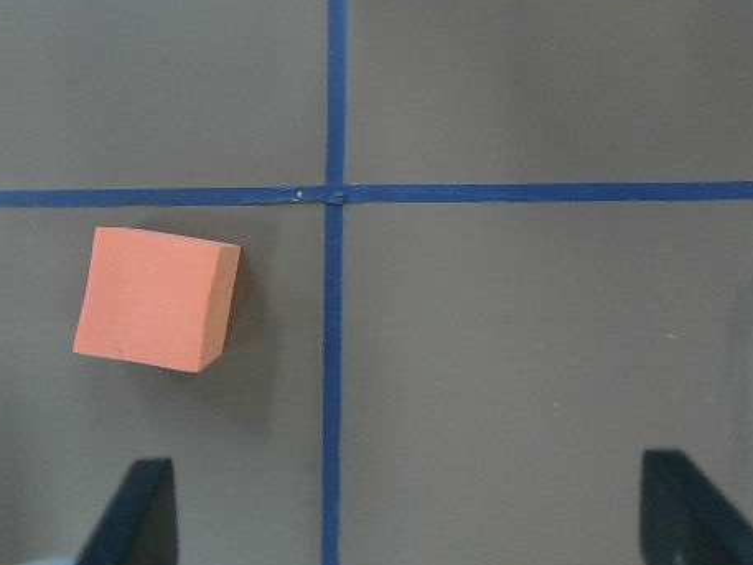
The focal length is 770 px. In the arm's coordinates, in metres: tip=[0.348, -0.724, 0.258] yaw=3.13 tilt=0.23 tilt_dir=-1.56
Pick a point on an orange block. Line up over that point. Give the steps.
Orange block: at (157, 300)
Where the gripper would land: (377, 363)
Offset right in the picture ≈ -0.102 m
Offset up in the picture ≈ 0.036 m
Picture right, in the arm's axes = (cos(yaw), sin(yaw)) = (cos(3.13), sin(3.13)) = (-1.000, 0.012)
Picture up, in the arm's axes = (-sin(yaw), cos(yaw)) = (-0.012, -1.000)
Move = offset right · picture right + offset up · picture up = -0.102 · (-1.000, 0.012) + 0.036 · (-0.012, -1.000) = (0.102, -0.037) m
Goal = tip + move = (0.348, -0.724) + (0.102, -0.037) = (0.450, -0.761) m
Length of the move = √(0.102² + (-0.037)²) = 0.109 m
Lined up before the move (within 0.02 m)? 0.109 ≥ 0.02, so no
